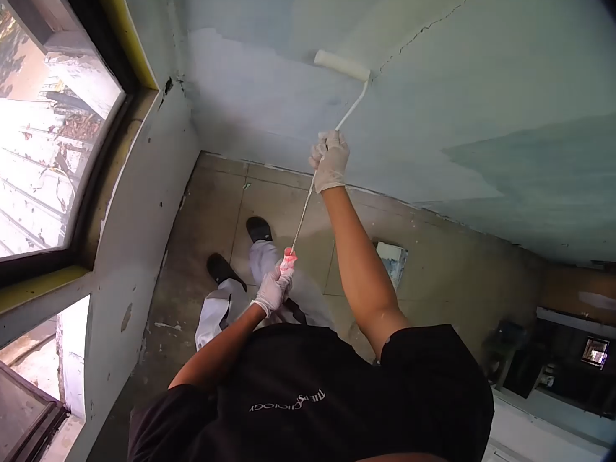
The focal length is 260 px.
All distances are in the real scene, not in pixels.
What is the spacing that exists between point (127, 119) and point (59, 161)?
1521mm

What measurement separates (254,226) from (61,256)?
1.061 meters

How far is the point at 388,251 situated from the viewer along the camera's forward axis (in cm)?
172.1

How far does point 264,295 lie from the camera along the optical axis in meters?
0.562

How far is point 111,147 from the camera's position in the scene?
0.476 metres

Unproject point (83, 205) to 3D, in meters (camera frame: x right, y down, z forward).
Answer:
(-0.527, -0.061, 0.437)

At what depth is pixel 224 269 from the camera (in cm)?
133.4

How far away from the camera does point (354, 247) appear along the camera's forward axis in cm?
46.5

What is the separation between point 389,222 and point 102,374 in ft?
5.984

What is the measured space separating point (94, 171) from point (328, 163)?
54.0 cm

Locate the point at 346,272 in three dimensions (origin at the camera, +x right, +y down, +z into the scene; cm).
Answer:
(7.3, 7.6, 47.3)

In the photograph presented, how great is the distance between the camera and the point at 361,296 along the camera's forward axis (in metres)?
0.445

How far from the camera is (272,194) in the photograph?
1486mm

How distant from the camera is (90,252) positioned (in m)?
0.473

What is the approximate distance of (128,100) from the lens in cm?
46.6

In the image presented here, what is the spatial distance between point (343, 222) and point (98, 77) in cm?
94.3

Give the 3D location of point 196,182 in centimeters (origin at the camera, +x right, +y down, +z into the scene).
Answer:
(-60.9, -27.1, 131.1)

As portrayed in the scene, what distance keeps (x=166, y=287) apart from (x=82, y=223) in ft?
3.093
